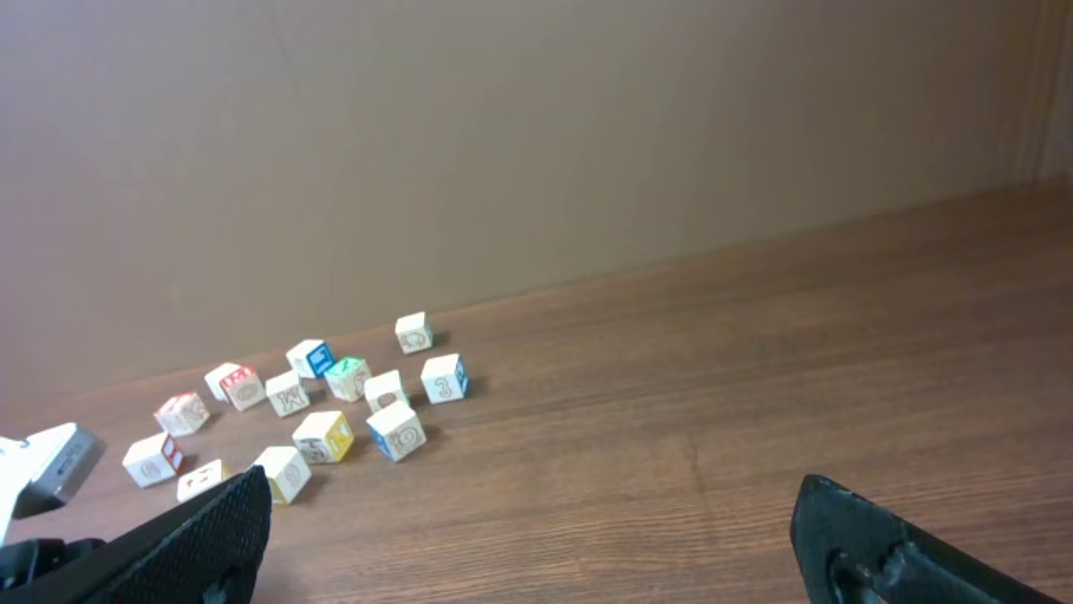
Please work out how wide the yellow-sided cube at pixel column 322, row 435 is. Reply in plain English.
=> From the image, the width of the yellow-sided cube at pixel column 322, row 435 is estimated at 1.7 inches.
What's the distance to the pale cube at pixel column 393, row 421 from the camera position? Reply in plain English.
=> The camera sees the pale cube at pixel column 393, row 421 at a depth of 16.0 inches.
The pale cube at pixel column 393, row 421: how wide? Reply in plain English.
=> To grasp the pale cube at pixel column 393, row 421, the gripper must open about 1.3 inches.
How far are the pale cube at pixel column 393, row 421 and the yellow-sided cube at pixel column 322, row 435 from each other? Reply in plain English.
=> As the crow flies, the pale cube at pixel column 393, row 421 to the yellow-sided cube at pixel column 322, row 435 is 2.3 inches.
